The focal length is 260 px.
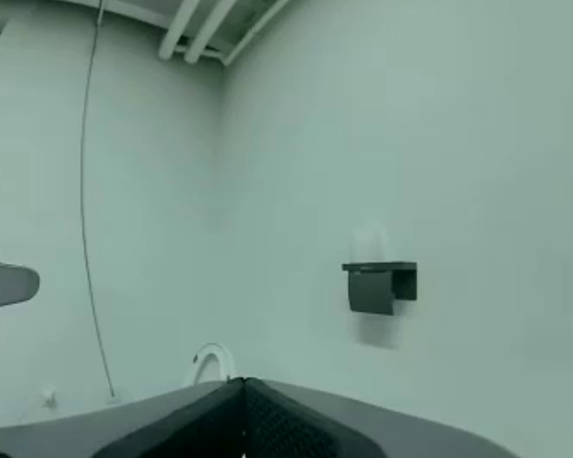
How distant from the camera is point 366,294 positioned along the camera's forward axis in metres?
0.657

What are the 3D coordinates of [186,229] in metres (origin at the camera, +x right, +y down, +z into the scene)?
(-0.559, -0.006, 1.383)

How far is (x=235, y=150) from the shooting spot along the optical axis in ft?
4.723

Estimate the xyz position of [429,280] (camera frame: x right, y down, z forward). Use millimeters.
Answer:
(373, 126, 633)

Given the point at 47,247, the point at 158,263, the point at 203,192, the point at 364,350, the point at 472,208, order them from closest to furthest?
the point at 472,208
the point at 364,350
the point at 47,247
the point at 158,263
the point at 203,192

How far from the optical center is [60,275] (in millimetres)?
925

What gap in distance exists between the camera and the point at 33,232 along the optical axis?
34.30 inches

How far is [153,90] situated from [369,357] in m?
1.762

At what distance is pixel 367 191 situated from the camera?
31.74 inches

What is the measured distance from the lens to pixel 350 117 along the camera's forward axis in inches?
34.80

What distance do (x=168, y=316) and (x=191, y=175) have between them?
0.818 metres

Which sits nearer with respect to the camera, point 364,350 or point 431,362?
point 431,362

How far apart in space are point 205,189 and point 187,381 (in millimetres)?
1074

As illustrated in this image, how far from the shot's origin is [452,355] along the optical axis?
55.2cm

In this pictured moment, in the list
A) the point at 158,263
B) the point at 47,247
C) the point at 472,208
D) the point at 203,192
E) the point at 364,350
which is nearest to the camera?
the point at 472,208

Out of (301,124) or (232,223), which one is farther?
(232,223)

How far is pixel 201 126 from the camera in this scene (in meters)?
1.563

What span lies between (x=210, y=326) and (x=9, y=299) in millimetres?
1348

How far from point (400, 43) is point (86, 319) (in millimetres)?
1689

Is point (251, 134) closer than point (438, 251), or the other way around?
point (438, 251)

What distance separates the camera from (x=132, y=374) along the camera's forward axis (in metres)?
1.043

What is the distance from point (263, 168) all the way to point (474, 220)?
0.896 metres

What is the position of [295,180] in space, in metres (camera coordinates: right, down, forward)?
(0.040, -0.194, 1.051)
